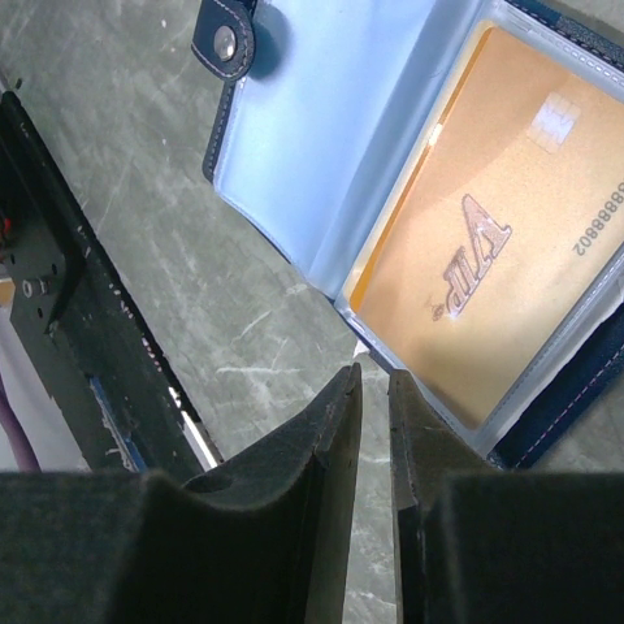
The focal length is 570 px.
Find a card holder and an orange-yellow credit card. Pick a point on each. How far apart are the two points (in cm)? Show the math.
Card holder: pixel (337, 74), depth ≈ 15.6 cm
Orange-yellow credit card: pixel (540, 172), depth ≈ 12.7 cm
Gap across the image ≈ 5.9 cm
Depth gap = 15.6 − 12.7 = 2.9 cm
Straight-line distance = √(gap across the image² + depth gap²) = √(5.9² + 2.9²) = 6.6 cm
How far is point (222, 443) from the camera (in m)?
0.25
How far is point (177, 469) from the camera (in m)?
0.28
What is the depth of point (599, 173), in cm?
11.9
